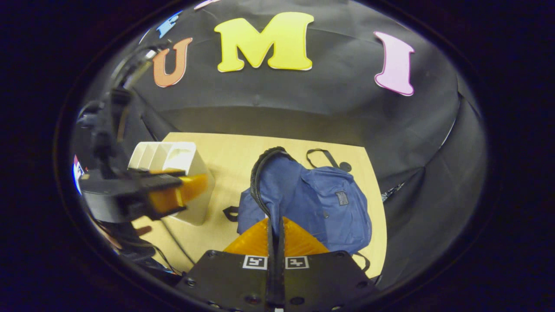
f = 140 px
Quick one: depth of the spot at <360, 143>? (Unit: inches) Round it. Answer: Looks like 22 in.
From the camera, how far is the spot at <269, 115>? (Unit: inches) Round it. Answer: Roughly 20 in from the viewpoint.
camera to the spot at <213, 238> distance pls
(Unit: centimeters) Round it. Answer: The camera is 32 cm from the spot at <213, 238>.
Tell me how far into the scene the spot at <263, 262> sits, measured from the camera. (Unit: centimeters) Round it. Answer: I'd estimate 6 cm.
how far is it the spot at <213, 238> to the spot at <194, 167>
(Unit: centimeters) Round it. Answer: Estimated: 25 cm.
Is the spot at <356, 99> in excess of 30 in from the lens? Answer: No.
